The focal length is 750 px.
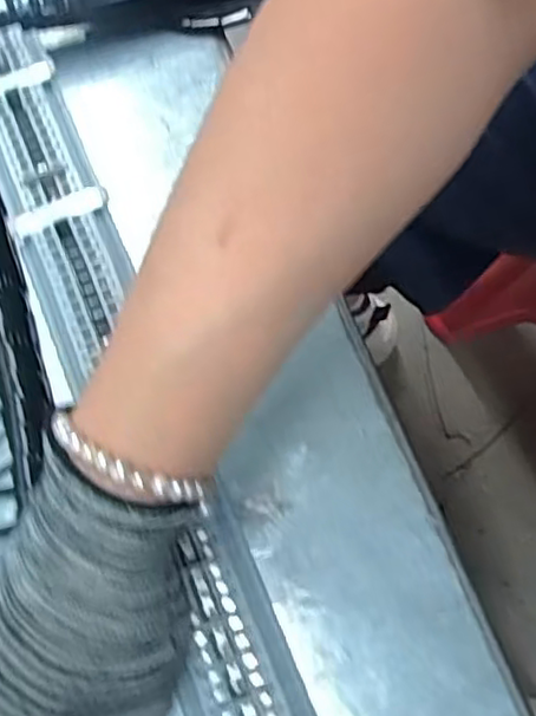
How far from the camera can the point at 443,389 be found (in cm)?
78.7

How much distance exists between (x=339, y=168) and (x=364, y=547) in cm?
17.8

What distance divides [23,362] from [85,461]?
11.5cm

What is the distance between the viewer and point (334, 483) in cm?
33.5

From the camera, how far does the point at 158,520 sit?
0.226 meters

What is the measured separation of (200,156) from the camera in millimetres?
222

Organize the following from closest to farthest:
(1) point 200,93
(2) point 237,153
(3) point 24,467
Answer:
(2) point 237,153
(3) point 24,467
(1) point 200,93

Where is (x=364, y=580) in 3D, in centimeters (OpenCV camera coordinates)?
(3.9, 9.0, 32.6)

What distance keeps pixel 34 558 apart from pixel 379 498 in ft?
0.509

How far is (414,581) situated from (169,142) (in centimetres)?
24.1

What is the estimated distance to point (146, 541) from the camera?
22.6 centimetres

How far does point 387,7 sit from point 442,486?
64.1 cm

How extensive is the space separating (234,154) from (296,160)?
1.8 cm

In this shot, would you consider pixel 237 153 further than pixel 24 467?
No

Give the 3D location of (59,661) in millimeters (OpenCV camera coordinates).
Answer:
(-63, 89, 230)

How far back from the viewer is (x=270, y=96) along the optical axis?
205 mm

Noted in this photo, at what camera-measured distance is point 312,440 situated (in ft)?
1.114

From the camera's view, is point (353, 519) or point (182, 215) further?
point (353, 519)

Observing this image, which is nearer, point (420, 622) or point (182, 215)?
point (182, 215)

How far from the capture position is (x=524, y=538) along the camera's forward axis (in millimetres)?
771

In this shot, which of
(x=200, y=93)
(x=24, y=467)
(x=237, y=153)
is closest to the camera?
(x=237, y=153)

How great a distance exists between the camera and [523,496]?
0.780 meters

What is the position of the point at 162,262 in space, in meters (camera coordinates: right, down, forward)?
(-0.032, -0.029, 0.222)
